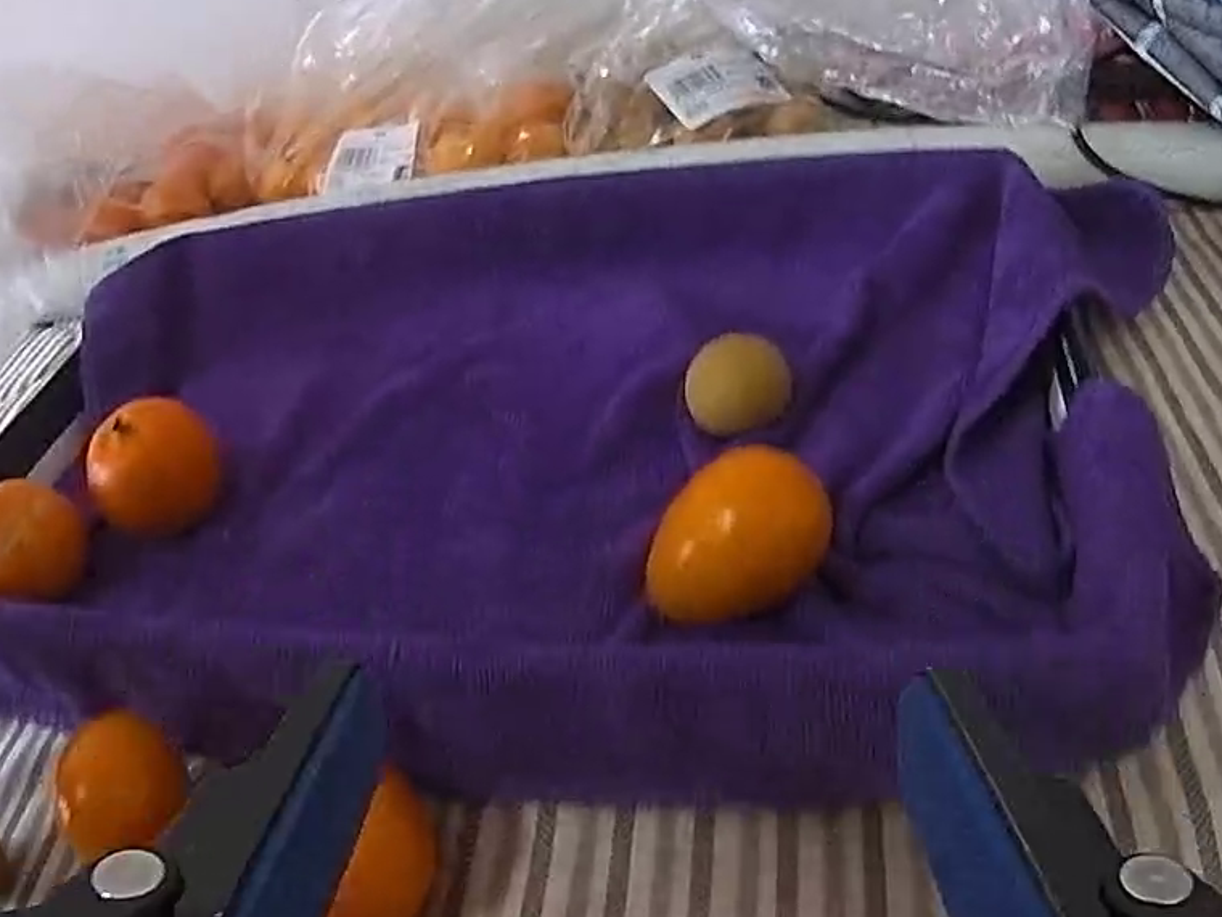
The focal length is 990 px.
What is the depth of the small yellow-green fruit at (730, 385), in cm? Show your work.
Actual span ≈ 2.8 cm
Edges: (686, 403), (788, 363)
Apparent span = √((788 - 686)² + (403 - 363)²) = 110 px
Depth = focal length · actual span / apparent span = 990 · 2.8 / 110 = 25.2 cm
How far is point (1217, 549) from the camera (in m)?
0.203
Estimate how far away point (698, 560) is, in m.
0.200
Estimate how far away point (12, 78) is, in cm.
39.0
